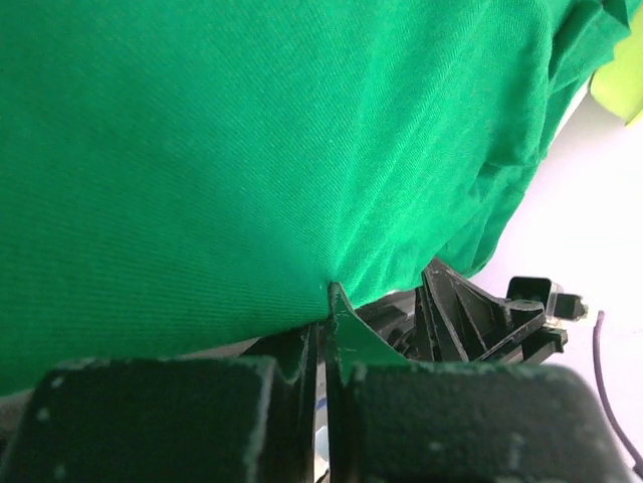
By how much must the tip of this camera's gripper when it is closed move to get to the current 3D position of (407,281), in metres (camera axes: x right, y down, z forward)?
(0.054, 0.005, 0.097)

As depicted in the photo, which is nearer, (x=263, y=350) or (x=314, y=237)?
(x=263, y=350)

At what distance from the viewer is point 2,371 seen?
71 millimetres

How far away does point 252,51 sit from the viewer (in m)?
0.091

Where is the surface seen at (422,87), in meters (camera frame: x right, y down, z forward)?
(0.036, -0.059, 0.146)

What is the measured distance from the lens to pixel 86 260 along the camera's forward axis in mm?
75

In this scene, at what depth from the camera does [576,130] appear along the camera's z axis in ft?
2.235

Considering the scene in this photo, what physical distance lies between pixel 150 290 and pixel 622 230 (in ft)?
2.583

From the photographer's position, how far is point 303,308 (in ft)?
0.358

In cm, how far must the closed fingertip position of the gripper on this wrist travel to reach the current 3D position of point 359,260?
2.9

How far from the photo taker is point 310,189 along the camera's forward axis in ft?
0.412

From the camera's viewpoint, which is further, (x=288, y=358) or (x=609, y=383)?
(x=609, y=383)

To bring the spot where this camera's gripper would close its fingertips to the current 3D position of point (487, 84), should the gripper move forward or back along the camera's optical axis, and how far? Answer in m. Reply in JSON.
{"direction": "forward", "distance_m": 0.050}

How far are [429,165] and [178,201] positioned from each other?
138 mm

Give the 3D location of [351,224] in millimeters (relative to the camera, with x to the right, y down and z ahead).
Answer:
(10, -8, 152)

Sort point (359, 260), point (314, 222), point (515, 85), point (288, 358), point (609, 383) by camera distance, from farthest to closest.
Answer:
point (609, 383), point (515, 85), point (359, 260), point (314, 222), point (288, 358)

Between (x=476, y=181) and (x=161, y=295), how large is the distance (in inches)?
9.78

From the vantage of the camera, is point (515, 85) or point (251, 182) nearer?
point (251, 182)

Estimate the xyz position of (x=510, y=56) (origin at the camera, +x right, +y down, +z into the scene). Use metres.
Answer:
(0.093, -0.093, 0.194)

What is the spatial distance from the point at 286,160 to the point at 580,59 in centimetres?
27.7

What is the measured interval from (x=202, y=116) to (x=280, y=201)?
0.036 metres

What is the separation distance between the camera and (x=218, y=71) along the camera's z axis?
87 millimetres

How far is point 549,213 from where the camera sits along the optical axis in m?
0.697

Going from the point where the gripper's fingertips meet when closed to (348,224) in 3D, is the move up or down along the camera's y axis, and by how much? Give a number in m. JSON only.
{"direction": "up", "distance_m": 0.025}

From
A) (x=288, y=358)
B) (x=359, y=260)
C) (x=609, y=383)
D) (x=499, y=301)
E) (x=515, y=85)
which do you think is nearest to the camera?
(x=288, y=358)

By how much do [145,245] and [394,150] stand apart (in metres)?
0.103

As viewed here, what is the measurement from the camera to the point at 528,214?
2.324 feet
